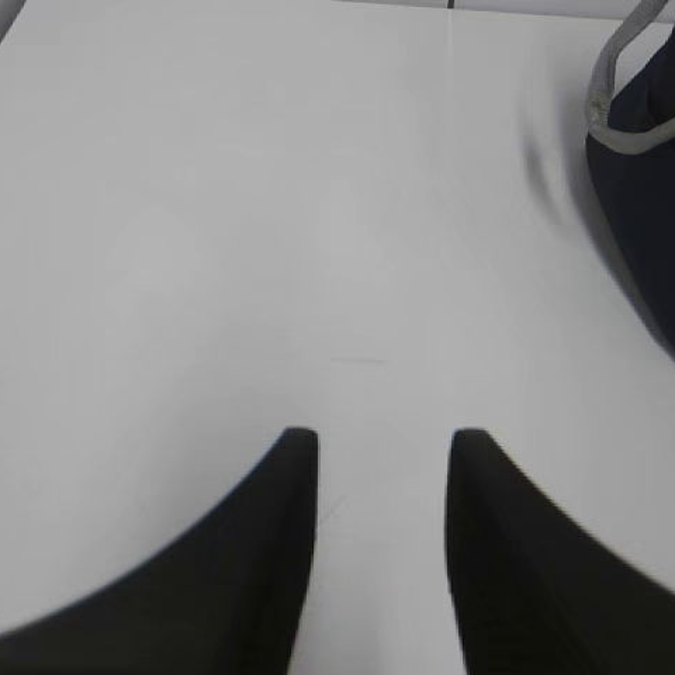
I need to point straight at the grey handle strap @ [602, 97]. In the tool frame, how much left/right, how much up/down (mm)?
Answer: 136 mm to the right, then 43 mm up.
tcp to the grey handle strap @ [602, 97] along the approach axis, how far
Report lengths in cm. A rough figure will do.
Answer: Around 35 cm.
